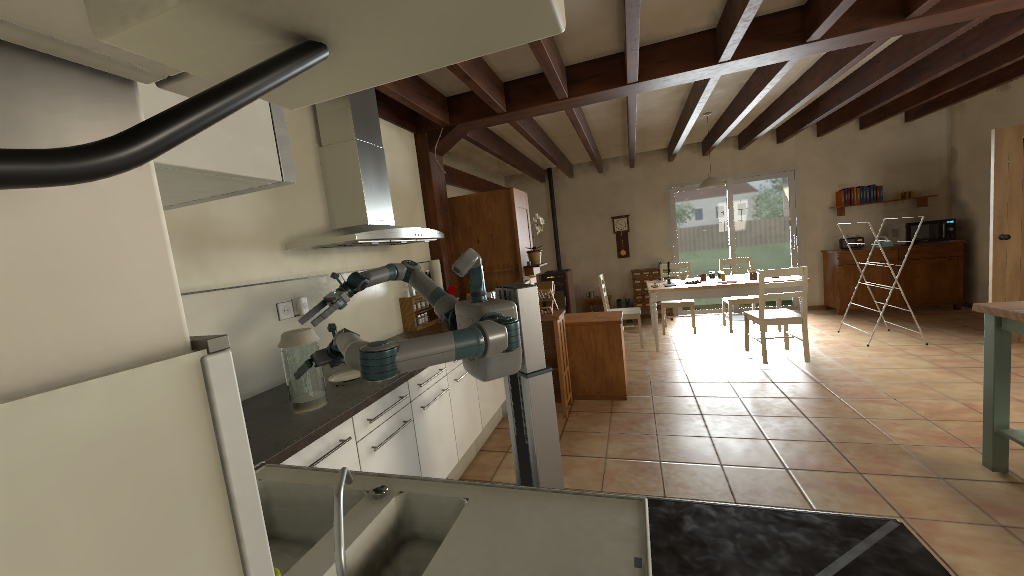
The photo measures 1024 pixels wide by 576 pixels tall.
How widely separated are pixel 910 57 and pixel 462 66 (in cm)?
343.0

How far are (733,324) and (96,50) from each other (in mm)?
6287

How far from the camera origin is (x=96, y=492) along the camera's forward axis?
15.5 centimetres

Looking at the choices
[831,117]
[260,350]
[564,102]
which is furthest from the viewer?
[831,117]

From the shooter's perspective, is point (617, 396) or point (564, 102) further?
point (617, 396)

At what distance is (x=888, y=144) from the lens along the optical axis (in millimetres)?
5222

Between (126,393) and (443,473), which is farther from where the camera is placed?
(443,473)

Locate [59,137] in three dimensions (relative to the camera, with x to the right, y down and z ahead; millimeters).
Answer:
(-189, -63, 159)

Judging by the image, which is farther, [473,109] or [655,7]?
[473,109]

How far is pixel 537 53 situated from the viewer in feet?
7.07

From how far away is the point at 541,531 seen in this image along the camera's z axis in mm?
709

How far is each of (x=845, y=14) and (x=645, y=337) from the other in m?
3.80

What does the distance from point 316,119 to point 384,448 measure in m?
1.89

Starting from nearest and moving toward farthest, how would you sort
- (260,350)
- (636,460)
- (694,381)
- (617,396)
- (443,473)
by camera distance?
(260,350) → (443,473) → (636,460) → (617,396) → (694,381)

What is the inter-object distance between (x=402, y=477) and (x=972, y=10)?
150.61 inches

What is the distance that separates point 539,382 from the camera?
1.53 m

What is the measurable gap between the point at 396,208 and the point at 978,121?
22.656ft

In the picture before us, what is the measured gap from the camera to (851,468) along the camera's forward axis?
2.14 metres

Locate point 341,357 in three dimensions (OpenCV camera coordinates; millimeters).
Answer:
(-608, 248, 1356)

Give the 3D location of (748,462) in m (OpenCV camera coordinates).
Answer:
(1.425, 1.051, 2.293)

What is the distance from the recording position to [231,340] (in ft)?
5.49

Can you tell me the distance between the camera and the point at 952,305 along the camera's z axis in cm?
513.9

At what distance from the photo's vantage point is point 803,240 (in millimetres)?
5660
